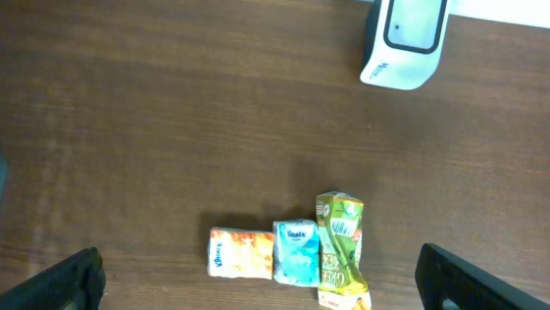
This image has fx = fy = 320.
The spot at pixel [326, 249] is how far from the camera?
The spot at pixel [326, 249] sits about 371 millimetres away.
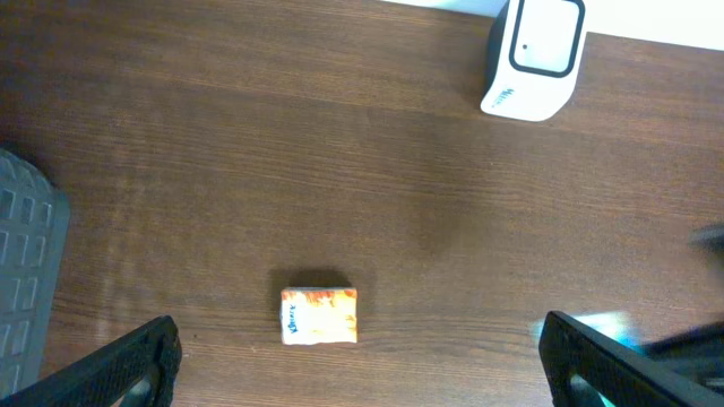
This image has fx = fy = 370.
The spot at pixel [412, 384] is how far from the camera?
The spot at pixel [412, 384] sits about 382 millimetres away.
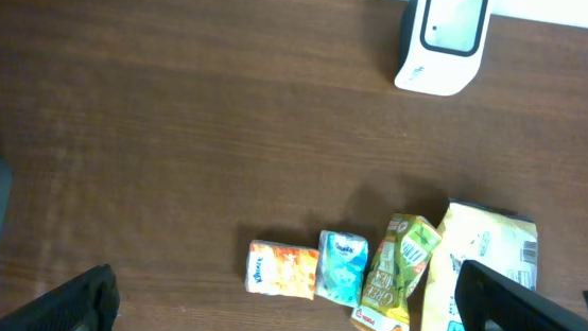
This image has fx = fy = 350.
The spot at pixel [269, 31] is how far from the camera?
The spot at pixel [269, 31] sits about 459 millimetres away.
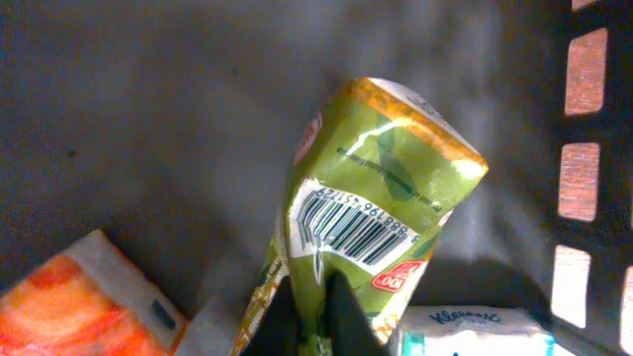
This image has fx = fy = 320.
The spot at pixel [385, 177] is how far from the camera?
The spot at pixel [385, 177] sits about 79 millimetres away.
